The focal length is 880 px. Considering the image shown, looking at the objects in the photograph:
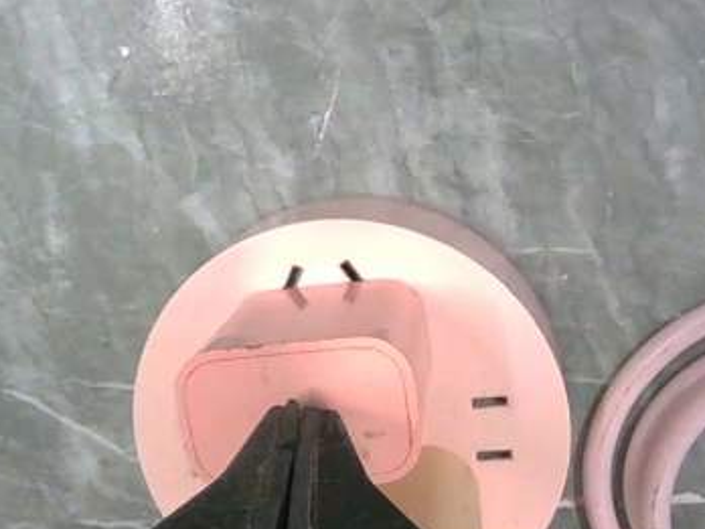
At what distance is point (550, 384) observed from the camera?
18.8 centimetres

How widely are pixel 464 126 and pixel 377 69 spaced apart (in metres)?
0.02

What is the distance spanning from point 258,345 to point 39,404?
4.53 inches

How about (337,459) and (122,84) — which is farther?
(122,84)

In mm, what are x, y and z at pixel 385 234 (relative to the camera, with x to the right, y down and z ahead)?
(7, -6, 186)

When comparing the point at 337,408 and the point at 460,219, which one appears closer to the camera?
the point at 337,408

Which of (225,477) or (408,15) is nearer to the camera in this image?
(225,477)

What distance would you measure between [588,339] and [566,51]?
68 mm

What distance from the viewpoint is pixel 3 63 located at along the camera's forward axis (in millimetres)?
220

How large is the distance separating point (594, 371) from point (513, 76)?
74 mm

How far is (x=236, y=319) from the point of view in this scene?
6.66 inches

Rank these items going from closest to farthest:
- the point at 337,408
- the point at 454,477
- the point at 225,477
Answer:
the point at 225,477 < the point at 337,408 < the point at 454,477

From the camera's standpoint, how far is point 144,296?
22.8cm

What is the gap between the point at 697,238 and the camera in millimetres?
206

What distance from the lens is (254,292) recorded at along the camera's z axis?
18.8cm

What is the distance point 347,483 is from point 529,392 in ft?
0.31

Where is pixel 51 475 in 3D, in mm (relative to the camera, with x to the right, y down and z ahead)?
(-85, 60, 244)

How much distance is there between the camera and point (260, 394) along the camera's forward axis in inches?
5.99

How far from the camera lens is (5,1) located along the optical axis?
21.6cm

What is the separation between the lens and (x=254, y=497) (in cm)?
9.9

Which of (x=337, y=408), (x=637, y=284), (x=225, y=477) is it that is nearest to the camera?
(x=225, y=477)

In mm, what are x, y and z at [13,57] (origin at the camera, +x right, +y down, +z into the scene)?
(-84, -51, 219)

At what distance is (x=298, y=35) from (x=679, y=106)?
0.09m
